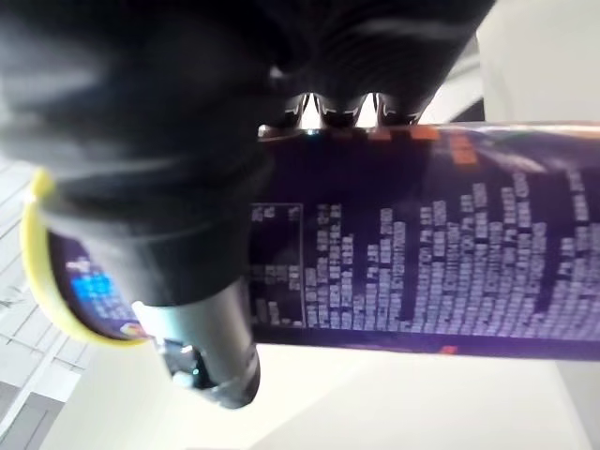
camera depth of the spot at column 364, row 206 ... 8 centimetres.
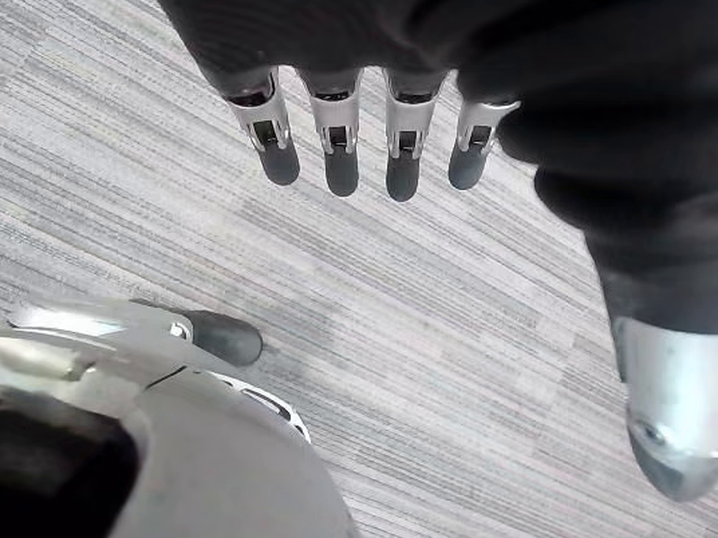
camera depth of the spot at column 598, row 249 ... 7 centimetres.
